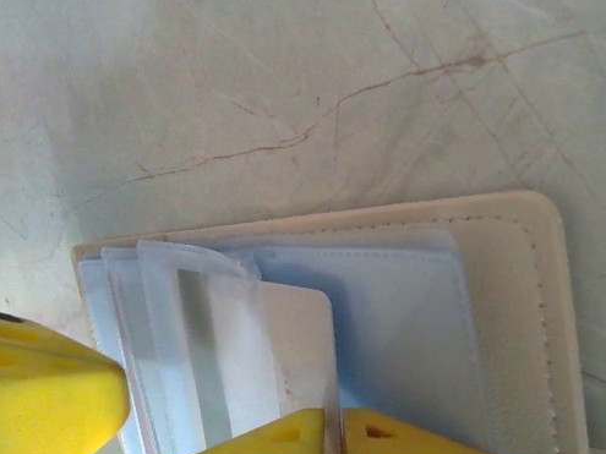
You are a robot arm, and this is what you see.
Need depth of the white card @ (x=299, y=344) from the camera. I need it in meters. About 0.098 m from the camera.
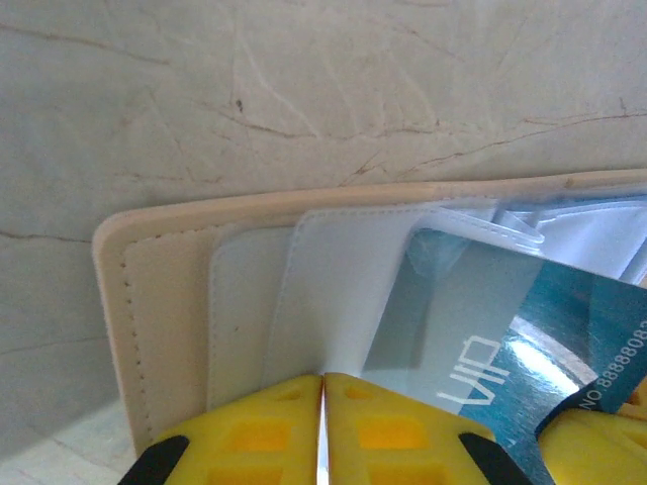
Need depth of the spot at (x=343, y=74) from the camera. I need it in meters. About 0.059 m from the camera.
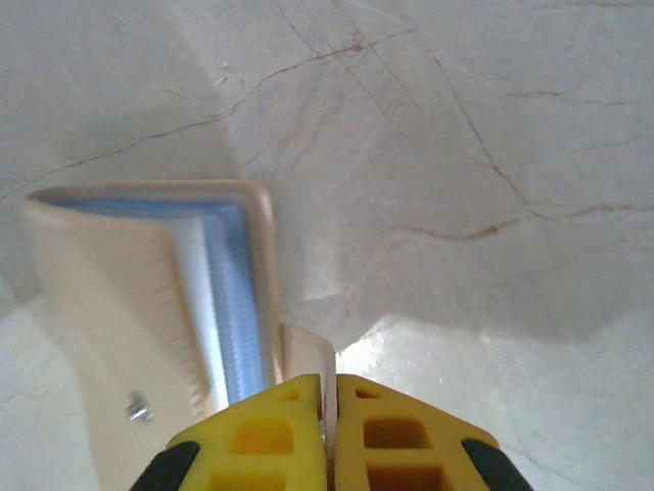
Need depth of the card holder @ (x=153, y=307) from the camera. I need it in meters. About 0.119 m from the camera.
